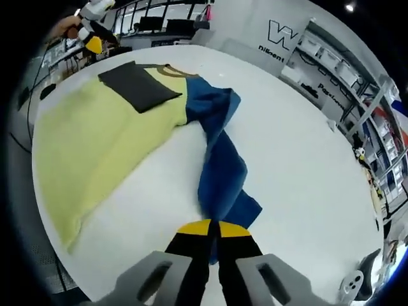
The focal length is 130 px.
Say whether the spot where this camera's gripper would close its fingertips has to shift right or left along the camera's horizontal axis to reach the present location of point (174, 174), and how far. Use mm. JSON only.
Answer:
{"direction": "left", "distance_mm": 54}

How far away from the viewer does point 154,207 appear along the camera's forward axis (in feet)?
0.398

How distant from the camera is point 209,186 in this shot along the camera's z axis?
0.142 meters

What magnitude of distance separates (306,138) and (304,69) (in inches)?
94.96

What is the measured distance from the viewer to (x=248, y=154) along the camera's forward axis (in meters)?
0.198

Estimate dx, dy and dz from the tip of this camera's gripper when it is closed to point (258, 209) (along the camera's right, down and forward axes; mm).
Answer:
(45, 4, 18)

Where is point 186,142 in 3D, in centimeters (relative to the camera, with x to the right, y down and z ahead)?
(-3.5, -2.4, 17.9)

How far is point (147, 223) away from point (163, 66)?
429mm

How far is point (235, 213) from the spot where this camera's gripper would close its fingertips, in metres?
0.019

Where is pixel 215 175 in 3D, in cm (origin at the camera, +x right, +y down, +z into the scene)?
(0.5, 1.8, 14.9)

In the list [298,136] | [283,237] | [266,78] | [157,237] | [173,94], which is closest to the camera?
[157,237]

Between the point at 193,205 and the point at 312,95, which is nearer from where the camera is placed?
the point at 193,205

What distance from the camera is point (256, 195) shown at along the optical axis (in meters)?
0.161

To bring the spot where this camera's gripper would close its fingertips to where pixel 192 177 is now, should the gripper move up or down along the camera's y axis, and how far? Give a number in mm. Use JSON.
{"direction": "up", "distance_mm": 34}

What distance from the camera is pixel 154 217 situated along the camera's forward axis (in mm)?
116

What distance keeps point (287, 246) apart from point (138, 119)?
0.918 feet

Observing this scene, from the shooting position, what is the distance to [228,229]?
0.088 meters

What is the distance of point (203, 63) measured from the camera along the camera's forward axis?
434 mm

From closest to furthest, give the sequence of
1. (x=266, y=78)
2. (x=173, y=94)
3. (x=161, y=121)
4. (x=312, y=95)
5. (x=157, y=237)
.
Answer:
(x=157, y=237), (x=161, y=121), (x=173, y=94), (x=266, y=78), (x=312, y=95)

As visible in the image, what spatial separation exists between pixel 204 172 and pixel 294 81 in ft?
6.696

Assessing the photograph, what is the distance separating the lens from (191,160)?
16.5 centimetres

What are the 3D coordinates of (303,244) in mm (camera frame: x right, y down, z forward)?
(133, 122, 131)

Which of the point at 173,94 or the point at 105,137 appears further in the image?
the point at 173,94

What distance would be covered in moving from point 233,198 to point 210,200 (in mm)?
23

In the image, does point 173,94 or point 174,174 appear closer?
point 174,174

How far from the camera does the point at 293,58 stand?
4.984 ft

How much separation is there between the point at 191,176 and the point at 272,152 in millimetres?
151
